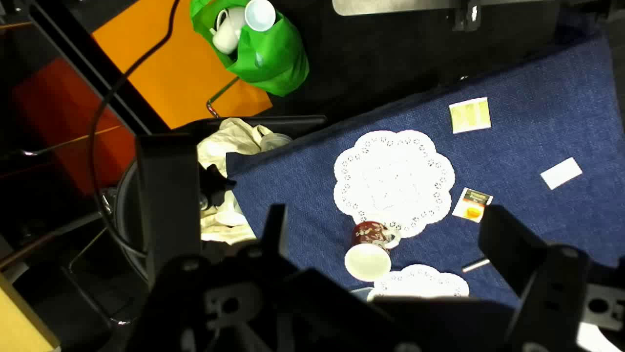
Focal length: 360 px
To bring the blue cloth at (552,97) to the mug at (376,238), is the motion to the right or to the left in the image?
left
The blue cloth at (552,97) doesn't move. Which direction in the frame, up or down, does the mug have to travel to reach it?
up
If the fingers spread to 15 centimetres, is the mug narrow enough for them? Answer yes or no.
yes
